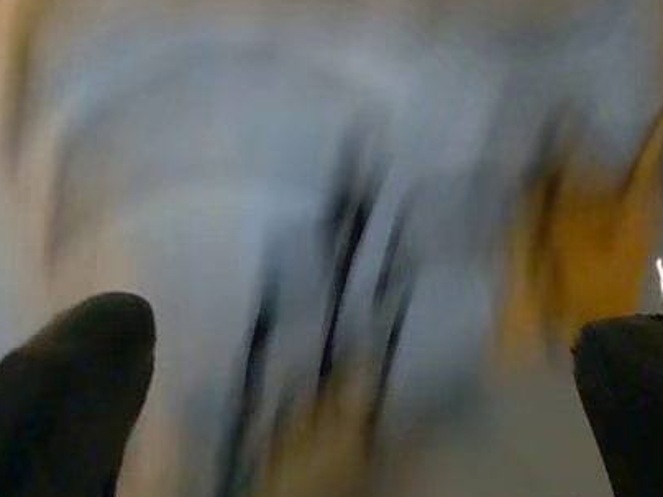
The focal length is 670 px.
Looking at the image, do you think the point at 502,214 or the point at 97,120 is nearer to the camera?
the point at 97,120

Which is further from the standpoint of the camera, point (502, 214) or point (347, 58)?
point (502, 214)

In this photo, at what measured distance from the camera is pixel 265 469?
196 millimetres

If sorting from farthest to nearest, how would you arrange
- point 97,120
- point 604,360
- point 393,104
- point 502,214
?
point 502,214, point 393,104, point 97,120, point 604,360

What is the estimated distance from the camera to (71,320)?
0.300 feet

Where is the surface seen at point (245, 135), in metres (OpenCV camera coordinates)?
(-0.022, -0.029, 0.171)

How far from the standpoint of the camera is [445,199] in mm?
213

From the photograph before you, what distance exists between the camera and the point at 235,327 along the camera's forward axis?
17.1 centimetres

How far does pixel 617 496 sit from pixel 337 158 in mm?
117

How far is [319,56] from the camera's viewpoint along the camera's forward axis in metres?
0.18

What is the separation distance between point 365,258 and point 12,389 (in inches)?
5.17

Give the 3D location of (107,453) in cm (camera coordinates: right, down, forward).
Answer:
(-2.9, 2.6, 8.3)

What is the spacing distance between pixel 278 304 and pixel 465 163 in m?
0.08

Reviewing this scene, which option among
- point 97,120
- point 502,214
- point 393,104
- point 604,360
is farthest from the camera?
point 502,214

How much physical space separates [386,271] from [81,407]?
0.14m

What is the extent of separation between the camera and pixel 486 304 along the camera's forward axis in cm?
25.1

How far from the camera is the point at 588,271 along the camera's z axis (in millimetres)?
291

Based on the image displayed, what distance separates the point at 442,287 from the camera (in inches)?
8.83

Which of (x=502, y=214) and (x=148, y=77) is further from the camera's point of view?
(x=502, y=214)

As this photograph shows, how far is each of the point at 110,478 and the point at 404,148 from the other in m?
0.14

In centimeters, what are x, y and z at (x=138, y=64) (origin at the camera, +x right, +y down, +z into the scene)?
(-4.7, -4.4, 16.2)

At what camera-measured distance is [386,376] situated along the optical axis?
0.22 meters

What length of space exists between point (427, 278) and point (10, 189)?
12.6cm
